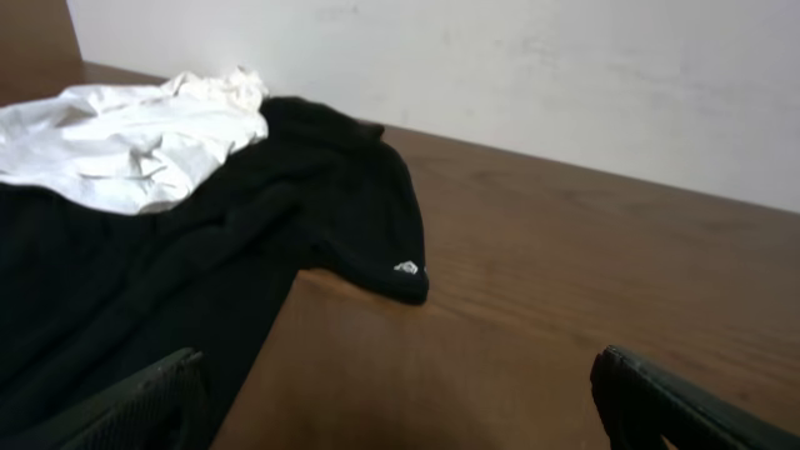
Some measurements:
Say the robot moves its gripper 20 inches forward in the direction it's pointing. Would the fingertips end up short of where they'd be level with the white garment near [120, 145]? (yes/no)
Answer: No
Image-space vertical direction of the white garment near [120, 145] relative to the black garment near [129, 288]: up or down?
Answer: Up
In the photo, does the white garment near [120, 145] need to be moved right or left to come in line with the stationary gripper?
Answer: Right
